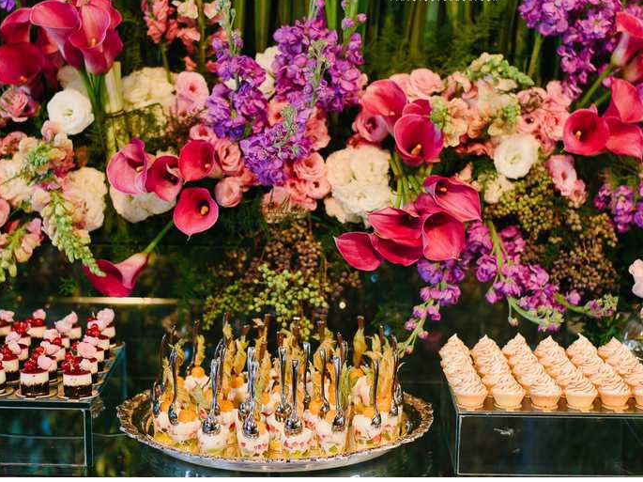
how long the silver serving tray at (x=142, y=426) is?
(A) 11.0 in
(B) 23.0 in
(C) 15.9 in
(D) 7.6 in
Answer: (C)
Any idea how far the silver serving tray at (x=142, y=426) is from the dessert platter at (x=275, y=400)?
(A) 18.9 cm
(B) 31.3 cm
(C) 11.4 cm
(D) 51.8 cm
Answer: (A)
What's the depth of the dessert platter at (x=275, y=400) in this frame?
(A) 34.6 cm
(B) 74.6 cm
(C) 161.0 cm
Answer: (C)
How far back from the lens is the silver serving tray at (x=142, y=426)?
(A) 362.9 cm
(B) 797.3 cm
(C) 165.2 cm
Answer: (C)
